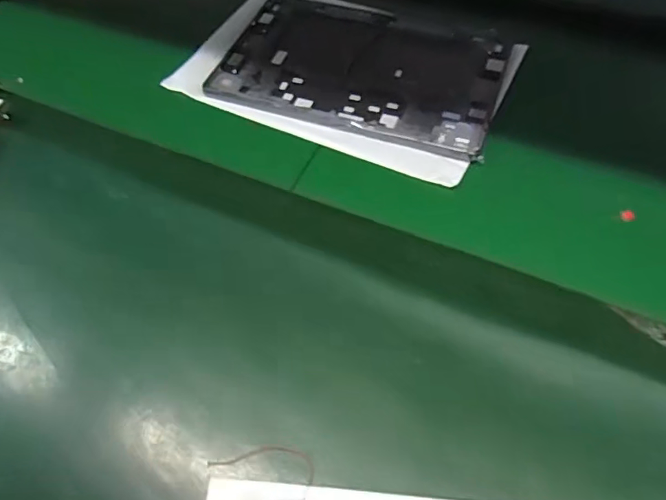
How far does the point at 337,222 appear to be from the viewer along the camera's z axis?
1.194 ft

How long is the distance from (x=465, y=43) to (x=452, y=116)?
0.102 meters

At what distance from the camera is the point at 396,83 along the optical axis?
0.466 meters

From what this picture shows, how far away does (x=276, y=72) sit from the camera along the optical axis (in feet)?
1.553

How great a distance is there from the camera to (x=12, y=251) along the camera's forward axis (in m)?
0.360

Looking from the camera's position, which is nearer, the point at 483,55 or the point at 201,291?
the point at 201,291

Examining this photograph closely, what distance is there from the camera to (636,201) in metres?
0.397

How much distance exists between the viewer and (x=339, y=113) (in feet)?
1.449

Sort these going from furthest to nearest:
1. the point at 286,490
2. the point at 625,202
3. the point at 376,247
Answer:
the point at 625,202
the point at 376,247
the point at 286,490

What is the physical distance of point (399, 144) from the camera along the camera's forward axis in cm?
42.4

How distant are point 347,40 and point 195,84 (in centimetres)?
15.7

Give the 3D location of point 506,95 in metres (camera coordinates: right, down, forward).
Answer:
(0.150, -0.136, 0.458)

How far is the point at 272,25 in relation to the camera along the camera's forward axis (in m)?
0.516

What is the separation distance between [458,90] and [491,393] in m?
0.274

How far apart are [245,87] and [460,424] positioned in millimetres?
337

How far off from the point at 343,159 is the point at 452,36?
0.615ft

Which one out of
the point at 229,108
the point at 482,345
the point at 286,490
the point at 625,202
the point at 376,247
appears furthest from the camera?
the point at 229,108

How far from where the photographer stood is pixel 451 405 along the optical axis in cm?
30.3

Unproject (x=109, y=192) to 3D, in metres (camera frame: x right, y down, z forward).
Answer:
(-0.181, -0.047, 0.384)

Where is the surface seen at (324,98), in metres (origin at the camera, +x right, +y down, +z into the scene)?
(-0.010, -0.138, 0.454)

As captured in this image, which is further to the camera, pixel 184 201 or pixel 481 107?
pixel 481 107

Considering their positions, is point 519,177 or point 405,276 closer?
point 405,276

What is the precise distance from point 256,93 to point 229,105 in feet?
0.093
